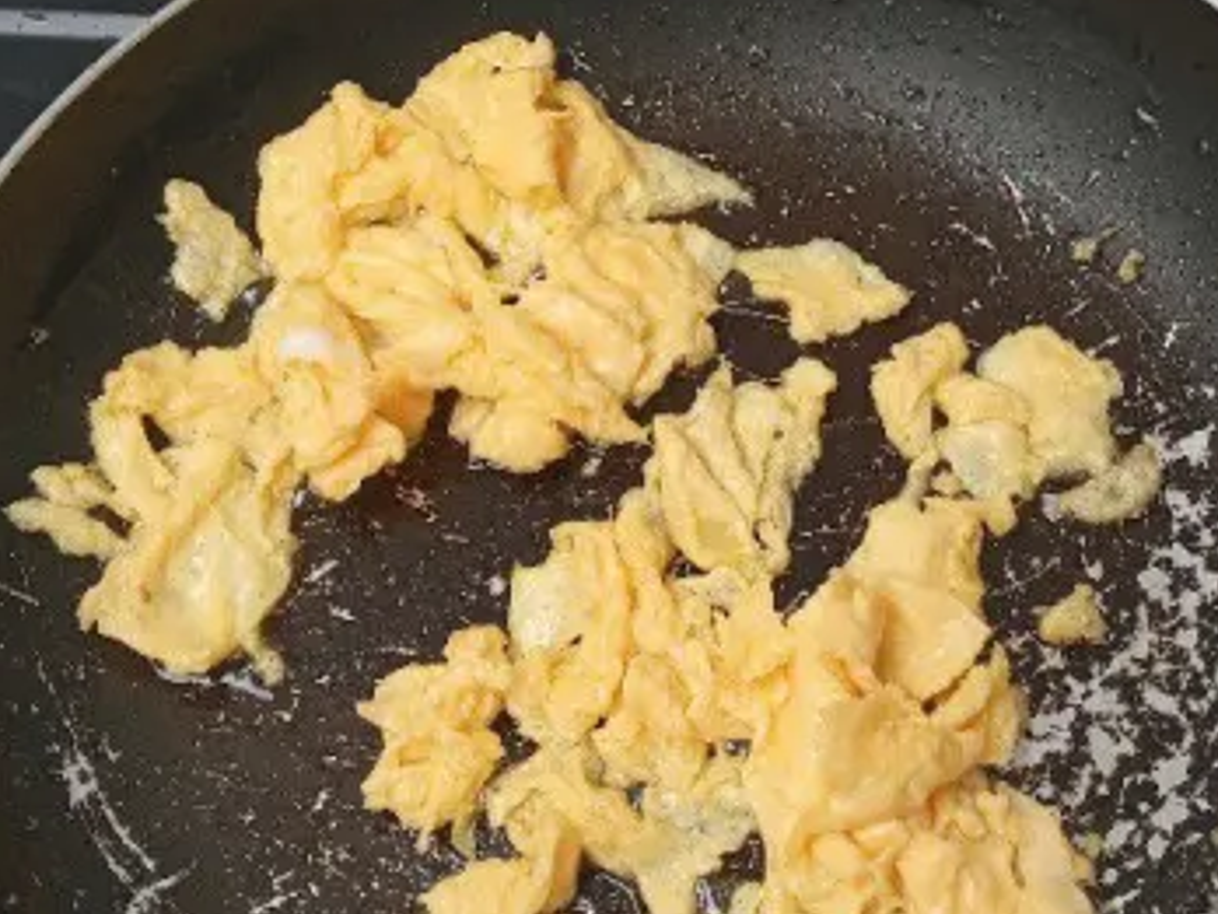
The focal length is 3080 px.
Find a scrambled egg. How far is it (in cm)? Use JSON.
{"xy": [407, 327], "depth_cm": 54.4}
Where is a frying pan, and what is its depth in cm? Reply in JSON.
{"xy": [1139, 737], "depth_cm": 51.8}
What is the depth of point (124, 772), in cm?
51.3
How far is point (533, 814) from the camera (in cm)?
50.8
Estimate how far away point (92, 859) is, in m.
0.505
